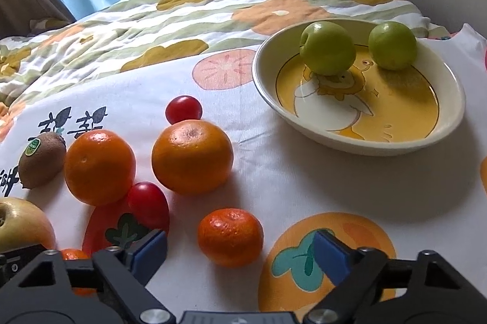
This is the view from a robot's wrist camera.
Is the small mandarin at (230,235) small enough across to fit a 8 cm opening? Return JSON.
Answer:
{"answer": true}
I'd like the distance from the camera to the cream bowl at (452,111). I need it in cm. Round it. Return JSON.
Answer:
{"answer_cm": 19}
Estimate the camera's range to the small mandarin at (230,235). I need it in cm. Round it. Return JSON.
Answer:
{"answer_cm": 16}
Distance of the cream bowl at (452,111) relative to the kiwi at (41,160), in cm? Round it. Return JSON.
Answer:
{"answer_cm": 38}
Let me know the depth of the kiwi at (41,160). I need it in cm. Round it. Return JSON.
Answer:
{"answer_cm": 23}
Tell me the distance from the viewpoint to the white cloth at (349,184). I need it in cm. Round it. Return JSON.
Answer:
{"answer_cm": 20}
